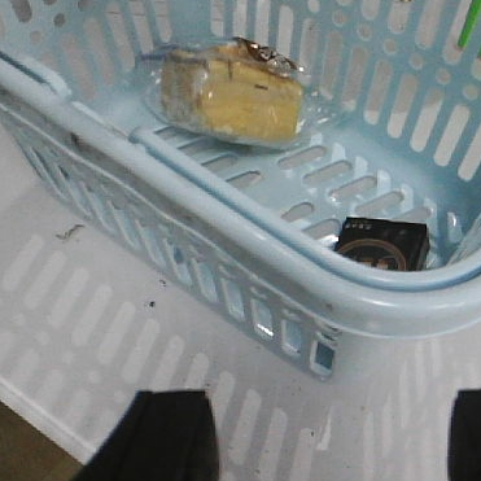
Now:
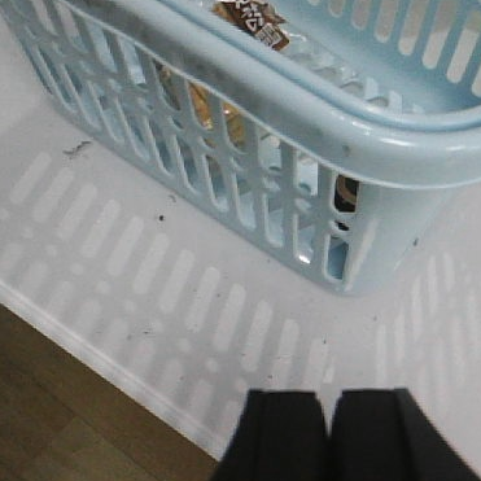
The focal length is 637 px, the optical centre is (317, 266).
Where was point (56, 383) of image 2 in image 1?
hidden
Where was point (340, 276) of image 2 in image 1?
[328, 368]
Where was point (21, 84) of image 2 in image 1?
[15, 165]
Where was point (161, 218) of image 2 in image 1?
[152, 304]
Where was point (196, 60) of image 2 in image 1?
[184, 211]
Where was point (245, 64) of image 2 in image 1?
[231, 220]
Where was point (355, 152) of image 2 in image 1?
[338, 308]
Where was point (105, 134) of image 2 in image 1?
[97, 222]
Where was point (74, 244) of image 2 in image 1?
[65, 332]
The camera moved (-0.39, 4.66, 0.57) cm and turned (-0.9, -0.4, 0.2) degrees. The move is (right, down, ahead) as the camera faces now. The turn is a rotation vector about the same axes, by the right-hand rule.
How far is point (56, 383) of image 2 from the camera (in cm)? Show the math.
In image 1: hidden, so can't triangulate
Estimated depth: about 110.7 cm
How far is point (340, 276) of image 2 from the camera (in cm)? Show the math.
In image 1: (328, 368)
Lens distortion: small
Without the rotation = (328, 368) rotated by (0.9, 0.4, -0.2) degrees = (333, 358)
Disparity in y = 358 - 276 = 82 px
Pixels from centre = 358 - 266 = 92 px
Depth = (focal length * move down - pixels from centre * move ahead) / disparity = (637 * 4.66 - 92 * 0.57) / 82 = (2968.42 - 52.44) / 82 = 2915.98 / 82 = 35.6 cm
